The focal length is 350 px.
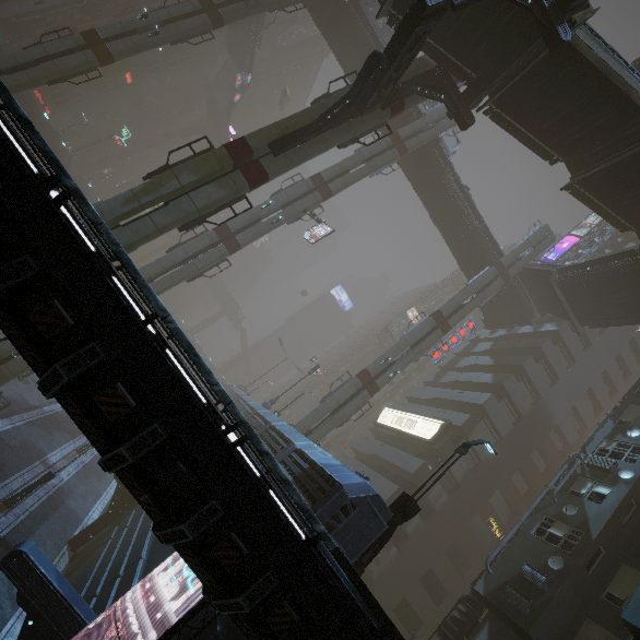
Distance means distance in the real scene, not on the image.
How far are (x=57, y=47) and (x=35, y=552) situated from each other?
97.7 feet

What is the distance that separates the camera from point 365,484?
11.2m

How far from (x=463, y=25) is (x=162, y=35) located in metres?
21.4

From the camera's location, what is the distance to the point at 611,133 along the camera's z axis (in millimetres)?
19155

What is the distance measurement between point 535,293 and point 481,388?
10.8m

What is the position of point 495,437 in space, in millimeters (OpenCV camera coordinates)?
(15864, 10692, 31183)

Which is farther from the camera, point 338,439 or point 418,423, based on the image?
point 338,439

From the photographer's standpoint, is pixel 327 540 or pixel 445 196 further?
pixel 445 196

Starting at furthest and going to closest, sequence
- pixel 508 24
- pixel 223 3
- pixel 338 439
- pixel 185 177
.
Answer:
pixel 338 439 → pixel 223 3 → pixel 508 24 → pixel 185 177

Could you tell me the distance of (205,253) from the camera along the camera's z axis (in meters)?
25.4

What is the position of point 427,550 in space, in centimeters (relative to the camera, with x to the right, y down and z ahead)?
(866, 1864, 2746)

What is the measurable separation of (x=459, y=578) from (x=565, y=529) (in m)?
16.1

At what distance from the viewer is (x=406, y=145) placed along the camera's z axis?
3223cm

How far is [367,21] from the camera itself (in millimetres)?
33872

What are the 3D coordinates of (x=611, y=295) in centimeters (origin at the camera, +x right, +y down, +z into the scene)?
(2158, -176, 2584)

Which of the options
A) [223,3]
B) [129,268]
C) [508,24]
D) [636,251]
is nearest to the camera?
[129,268]

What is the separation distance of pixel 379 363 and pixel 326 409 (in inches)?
232

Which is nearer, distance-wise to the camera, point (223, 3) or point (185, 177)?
point (185, 177)

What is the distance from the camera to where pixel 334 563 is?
744 centimetres

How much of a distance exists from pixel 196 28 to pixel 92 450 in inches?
1417

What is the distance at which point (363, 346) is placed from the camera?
76219mm

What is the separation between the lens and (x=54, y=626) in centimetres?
1022

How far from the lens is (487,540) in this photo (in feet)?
96.7
